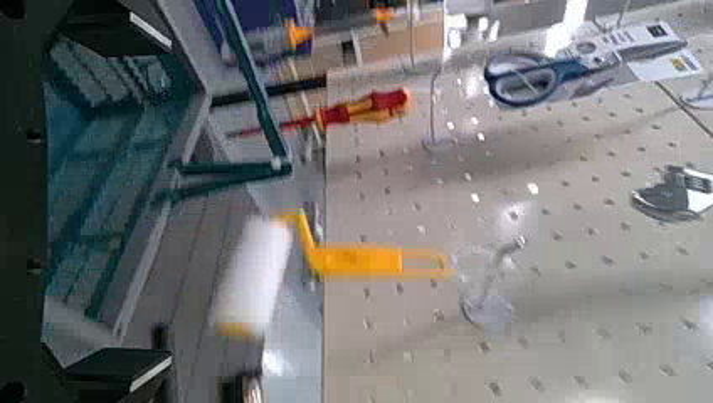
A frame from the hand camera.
The estimated depth of the crate at (100, 168) from the camera is 13.9in.
The straight-line distance between the point at (604, 346) and the crate at (100, 168) is 18.2in.
The depth at the point at (648, 160) is 14.0in.
